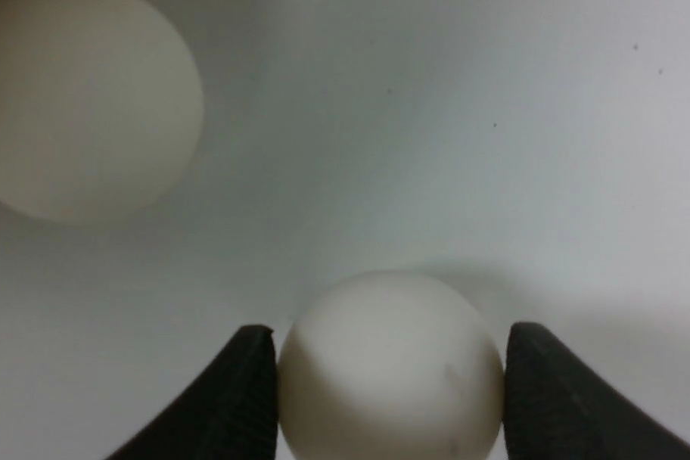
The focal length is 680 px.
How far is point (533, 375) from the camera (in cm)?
10.0
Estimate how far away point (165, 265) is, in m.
0.130
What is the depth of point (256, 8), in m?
0.135
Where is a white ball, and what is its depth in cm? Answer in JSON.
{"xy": [390, 368], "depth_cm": 10.8}
